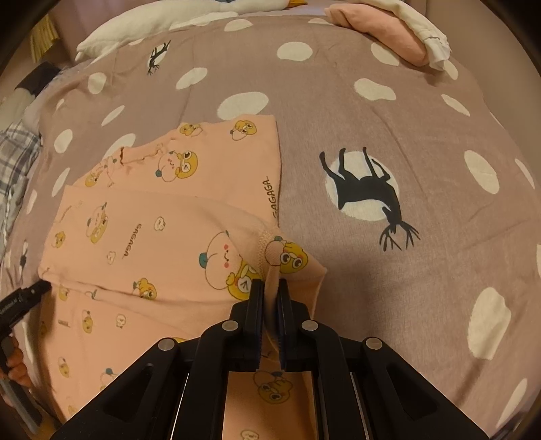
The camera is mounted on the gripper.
**Question:** I want the depth gap: how far behind the spot at <263, 272> is the spot at <292, 209> (centimetres)? Number only.
**Answer:** 4.2

**Question:** I want the depth gap: how far behind the spot at <402, 102> is the spot at <370, 67> (centimetres)? Number only.
**Answer:** 4.2

**Question:** I want the depth gap: how far behind the spot at <170, 273> is the spot at <371, 172> (centimetres)? Number only.
**Answer:** 2.8

